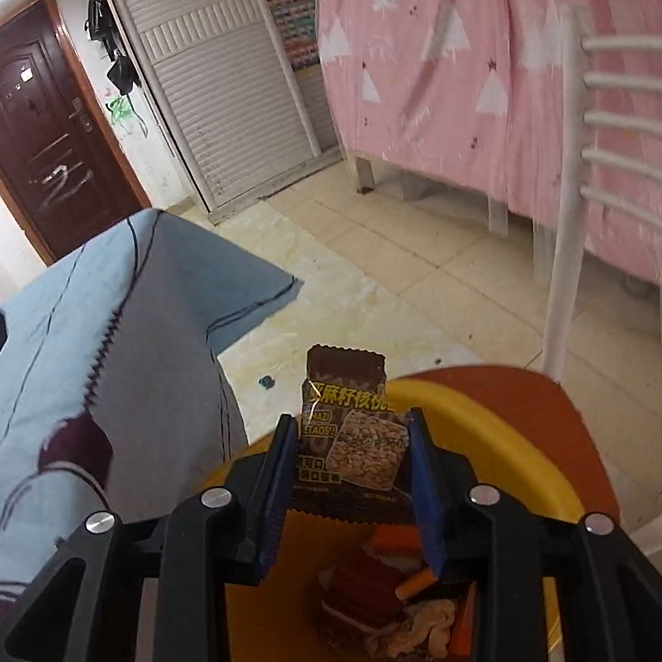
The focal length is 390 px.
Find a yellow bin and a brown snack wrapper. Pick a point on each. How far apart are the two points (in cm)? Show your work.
Yellow bin: pixel (504, 454), depth ~ 19.5 cm
Brown snack wrapper: pixel (349, 440), depth ~ 11.1 cm
Gap in the image plane ~ 9.4 cm
Depth gap = 19.5 - 11.1 = 8.4 cm
Straight-line distance = sqrt(gap in the image plane**2 + depth gap**2) = sqrt(9.4**2 + 8.4**2) = 12.6 cm
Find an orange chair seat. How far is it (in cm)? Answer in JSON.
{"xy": [554, 403], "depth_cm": 43.6}
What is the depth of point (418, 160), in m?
1.36
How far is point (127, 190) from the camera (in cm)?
227.0
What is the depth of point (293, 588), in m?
0.30
